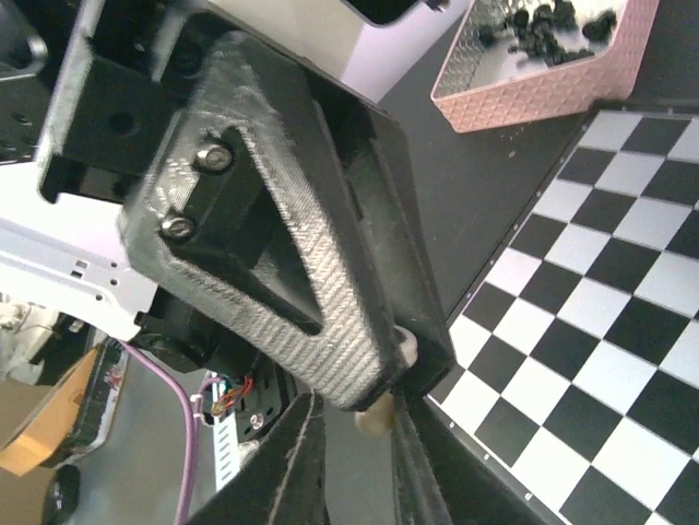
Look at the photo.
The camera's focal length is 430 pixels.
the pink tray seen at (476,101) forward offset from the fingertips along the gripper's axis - 0.360 metres.
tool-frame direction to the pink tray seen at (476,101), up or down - Up.
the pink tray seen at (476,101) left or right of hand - Right.
